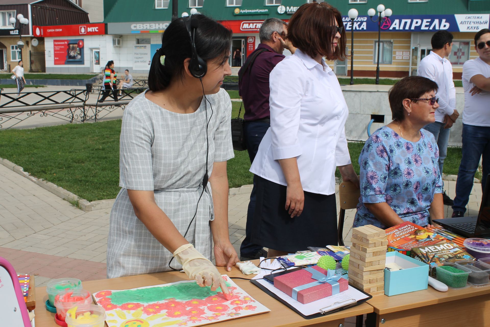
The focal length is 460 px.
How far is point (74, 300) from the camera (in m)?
1.650
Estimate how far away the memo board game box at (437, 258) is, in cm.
212.9
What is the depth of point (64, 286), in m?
1.779
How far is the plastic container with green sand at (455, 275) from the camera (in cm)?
199.4
